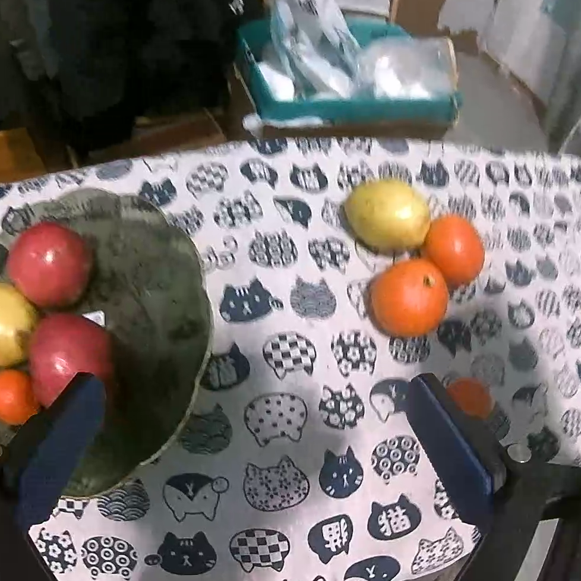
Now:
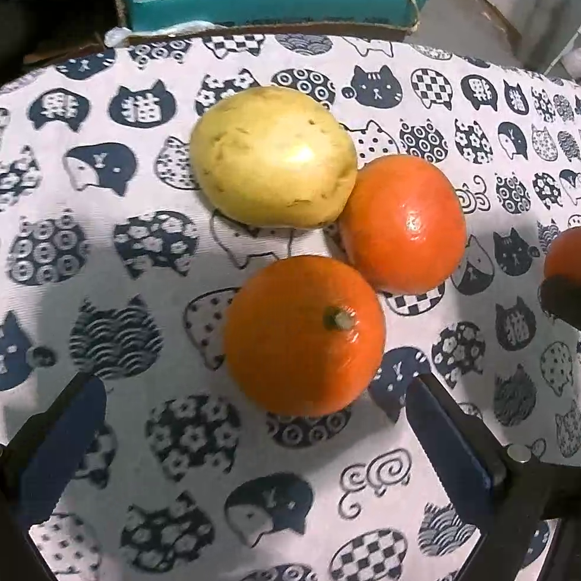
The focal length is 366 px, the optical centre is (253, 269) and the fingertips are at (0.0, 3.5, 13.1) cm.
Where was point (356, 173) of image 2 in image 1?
[429, 223]
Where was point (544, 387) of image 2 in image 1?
[543, 353]
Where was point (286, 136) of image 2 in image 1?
[400, 203]
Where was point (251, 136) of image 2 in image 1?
[385, 202]
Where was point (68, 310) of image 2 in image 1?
[289, 282]
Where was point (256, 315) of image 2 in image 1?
[394, 280]
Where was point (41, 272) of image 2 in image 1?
[273, 261]
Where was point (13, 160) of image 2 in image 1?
[237, 198]
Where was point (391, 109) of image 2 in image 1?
[443, 187]
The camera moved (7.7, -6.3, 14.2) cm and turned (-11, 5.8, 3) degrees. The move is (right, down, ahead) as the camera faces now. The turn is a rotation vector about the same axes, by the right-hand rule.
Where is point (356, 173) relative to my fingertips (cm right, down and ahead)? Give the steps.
In image 1: (429, 223)
Lens distortion: too large to triangulate
Estimated depth ≈ 14.7 cm
Right of the camera ≈ 4.4 cm
Down from the camera ≈ -4.1 cm
From the fingertips = (right, down, depth) − fingertips = (4.4, -4.1, 14.7) − (0.0, 3.5, 13.1) = (4.4, -7.6, 1.6) cm
Would closing now pinch that exact spot? no
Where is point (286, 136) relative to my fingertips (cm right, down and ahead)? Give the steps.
In image 1: (400, 203)
Lens distortion: too large to triangulate
Estimated depth ≈ 12.8 cm
Right of the camera ≈ 1.2 cm
Down from the camera ≈ -4.9 cm
From the fingertips = (right, down, depth) − fingertips = (1.2, -4.9, 12.8) − (0.0, 3.5, 13.1) = (1.2, -8.4, -0.3) cm
Would closing now pinch that exact spot? no
